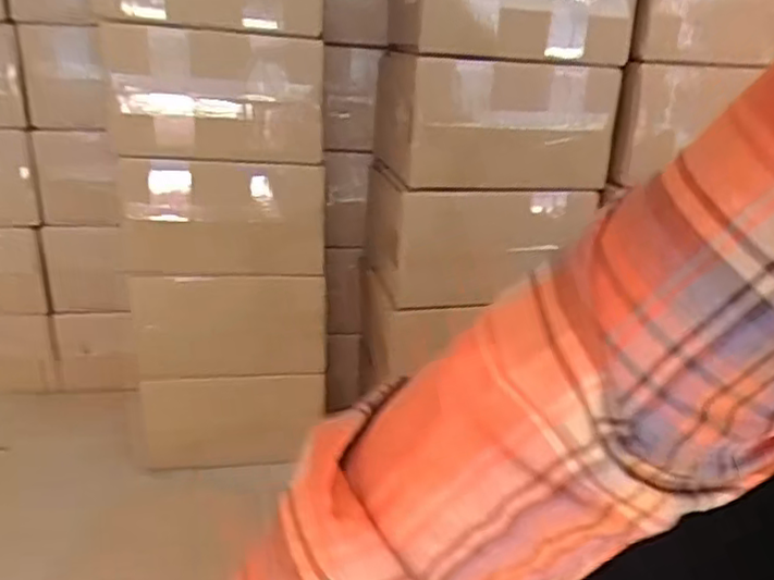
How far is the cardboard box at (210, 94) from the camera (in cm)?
92.8
